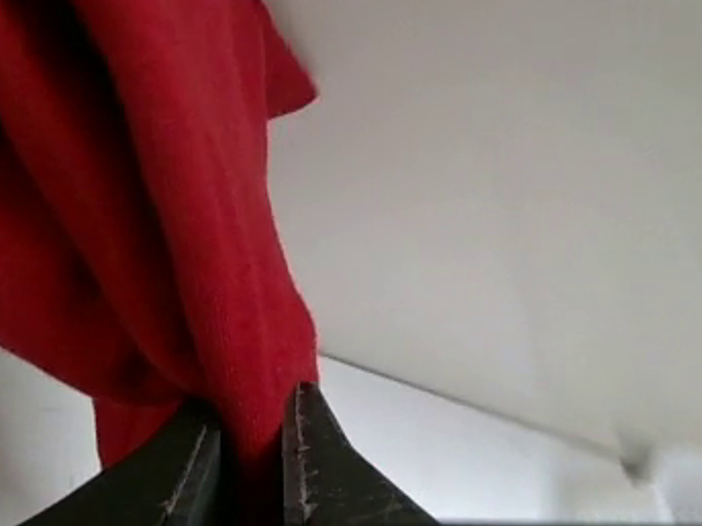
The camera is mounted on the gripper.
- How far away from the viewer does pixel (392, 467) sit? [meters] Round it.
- 0.59 meters
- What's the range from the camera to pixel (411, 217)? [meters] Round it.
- 0.42 meters
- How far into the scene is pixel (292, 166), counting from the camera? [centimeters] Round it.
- 37 centimeters
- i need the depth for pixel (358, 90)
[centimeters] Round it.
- 33 centimeters
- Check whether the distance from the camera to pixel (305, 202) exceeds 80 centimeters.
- nope
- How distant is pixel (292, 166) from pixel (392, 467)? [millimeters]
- 298 millimeters
